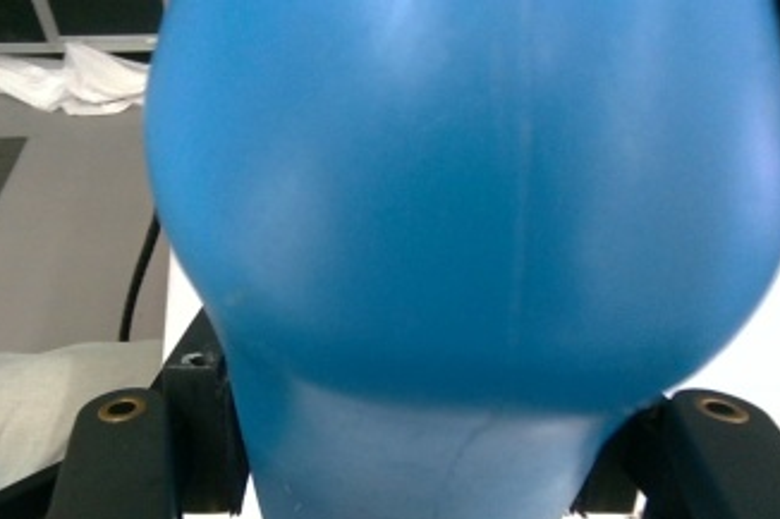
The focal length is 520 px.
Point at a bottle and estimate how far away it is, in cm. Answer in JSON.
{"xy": [467, 240], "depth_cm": 4.1}
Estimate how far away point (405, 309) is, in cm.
4.3
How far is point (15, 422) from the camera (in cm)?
40.9
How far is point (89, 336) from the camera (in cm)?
113.2
